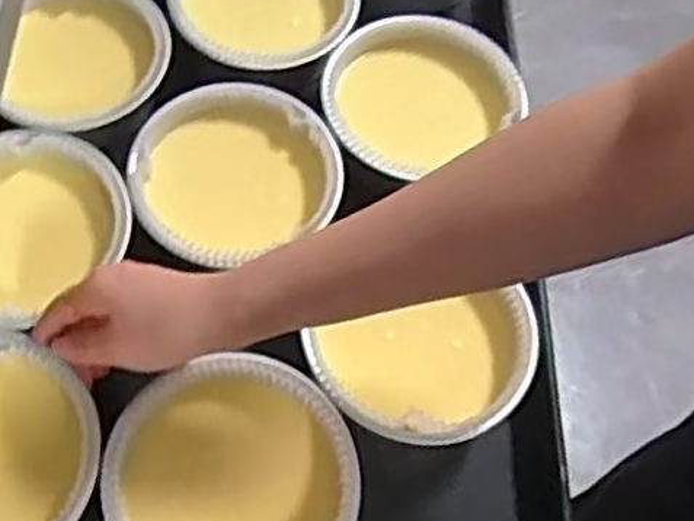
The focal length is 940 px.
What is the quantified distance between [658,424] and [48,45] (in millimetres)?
1056

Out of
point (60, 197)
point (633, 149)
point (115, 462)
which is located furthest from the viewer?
point (60, 197)

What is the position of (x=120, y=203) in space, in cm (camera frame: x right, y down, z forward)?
(-14.4, -3.6, 57.9)

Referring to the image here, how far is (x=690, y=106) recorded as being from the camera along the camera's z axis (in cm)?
40.7

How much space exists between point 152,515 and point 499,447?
0.205m

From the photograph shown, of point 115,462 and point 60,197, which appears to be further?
point 60,197

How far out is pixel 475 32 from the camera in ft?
2.176

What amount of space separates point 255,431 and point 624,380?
3.057ft

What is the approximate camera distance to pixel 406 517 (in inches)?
21.84

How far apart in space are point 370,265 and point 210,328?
0.271 feet

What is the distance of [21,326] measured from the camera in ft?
1.751

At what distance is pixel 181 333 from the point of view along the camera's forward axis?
1.498ft

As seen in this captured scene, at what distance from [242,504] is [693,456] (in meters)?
0.293

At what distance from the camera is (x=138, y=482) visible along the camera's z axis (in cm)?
51.5

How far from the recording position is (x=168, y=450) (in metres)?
0.527

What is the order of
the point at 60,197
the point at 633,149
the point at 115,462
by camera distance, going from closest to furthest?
the point at 633,149 < the point at 115,462 < the point at 60,197

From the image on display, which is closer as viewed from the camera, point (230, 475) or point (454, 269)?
point (454, 269)

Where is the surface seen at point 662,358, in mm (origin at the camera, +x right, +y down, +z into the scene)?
(429, 131, 1376)

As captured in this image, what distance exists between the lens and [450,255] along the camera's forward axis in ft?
1.480

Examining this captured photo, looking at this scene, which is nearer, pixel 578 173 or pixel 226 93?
pixel 578 173

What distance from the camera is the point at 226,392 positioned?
0.549 metres

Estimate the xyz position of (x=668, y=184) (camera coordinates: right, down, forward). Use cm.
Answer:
(13.5, -3.4, 41.9)

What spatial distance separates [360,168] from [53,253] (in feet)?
0.686
